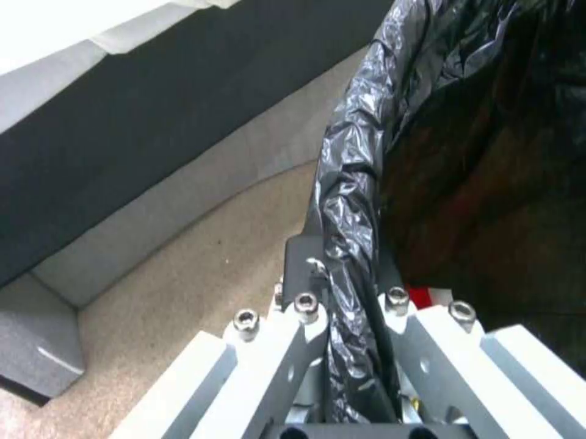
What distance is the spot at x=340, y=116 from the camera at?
134 mm
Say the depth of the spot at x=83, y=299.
472 mm
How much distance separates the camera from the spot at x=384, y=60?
138 mm
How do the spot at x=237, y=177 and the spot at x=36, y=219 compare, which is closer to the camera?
the spot at x=36, y=219
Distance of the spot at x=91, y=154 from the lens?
304 mm
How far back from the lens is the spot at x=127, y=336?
434 mm
